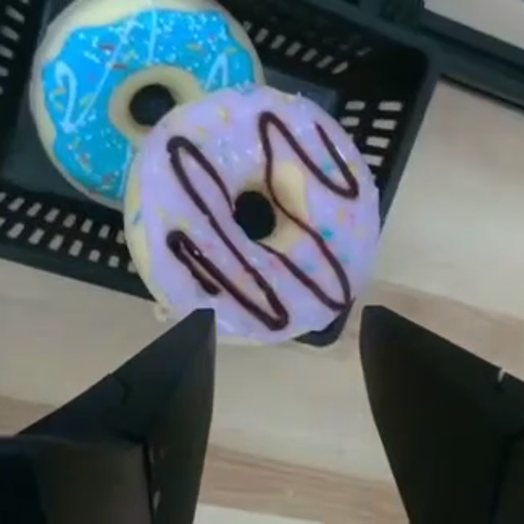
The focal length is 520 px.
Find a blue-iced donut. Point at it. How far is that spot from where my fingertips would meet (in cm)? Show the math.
Where the fingertips would meet: at (295, 330), depth ≈ 11.0 cm
Blue-iced donut: at (115, 81), depth ≈ 16.9 cm
Forward = object depth − fingertip depth = 16.9 − 11.0 = 5.9 cm
Right of the fingertips ≈ -5.3 cm
Down from the fingertips ≈ -7.0 cm
Straight-line distance = √(forward² + right² + down²) = √(5.9² + (-5.3)² + (-7.0)²) = 10.6 cm
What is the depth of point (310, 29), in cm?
18.4
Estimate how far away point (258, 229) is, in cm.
17.1
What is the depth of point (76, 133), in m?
0.174
